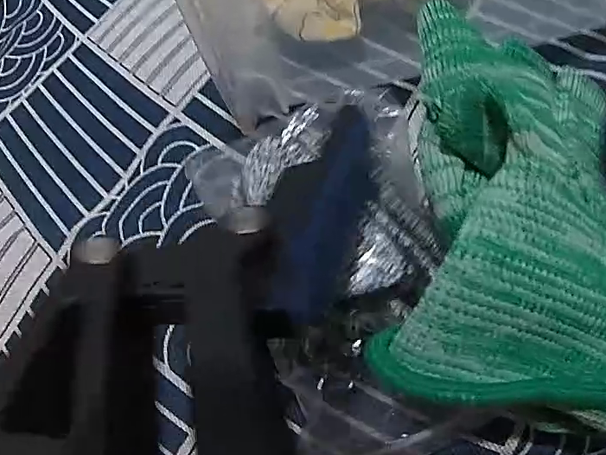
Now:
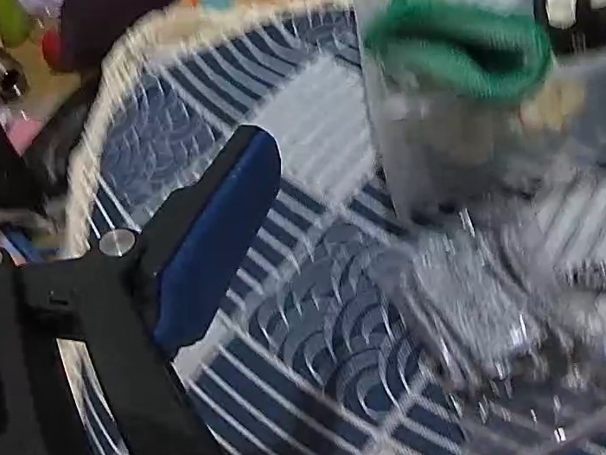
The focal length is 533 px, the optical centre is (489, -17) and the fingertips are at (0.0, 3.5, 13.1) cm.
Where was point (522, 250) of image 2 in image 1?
[386, 155]
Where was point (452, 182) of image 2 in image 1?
[308, 74]
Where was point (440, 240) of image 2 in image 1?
[279, 138]
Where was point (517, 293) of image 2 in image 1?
[373, 211]
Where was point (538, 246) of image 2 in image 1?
[403, 149]
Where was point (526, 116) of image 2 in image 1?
out of view
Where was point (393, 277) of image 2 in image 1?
[224, 190]
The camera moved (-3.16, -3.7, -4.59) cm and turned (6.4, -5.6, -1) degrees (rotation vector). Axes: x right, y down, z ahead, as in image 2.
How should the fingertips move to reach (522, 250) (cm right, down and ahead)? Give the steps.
Match in image 1: (386, 155)
Lens distortion: too large to triangulate
Depth ~ 17.5 cm
Right of the camera ~ 1.2 cm
Down from the camera ~ 9.6 cm
Offset = (right, down, depth) - fingertips = (1.2, 9.6, 17.5) - (0.0, 3.5, 13.1) = (1.2, 6.1, 4.4) cm
Between the fingers? no
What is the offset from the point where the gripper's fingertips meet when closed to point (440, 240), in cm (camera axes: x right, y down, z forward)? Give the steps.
Match in image 1: (279, 138)
Lens distortion: too large to triangulate
Depth ~ 17.9 cm
Right of the camera ~ -1.8 cm
Down from the camera ~ 9.4 cm
Offset = (right, down, depth) - fingertips = (-1.8, 9.4, 17.9) - (0.0, 3.5, 13.1) = (-1.8, 5.9, 4.8) cm
Between the fingers? no
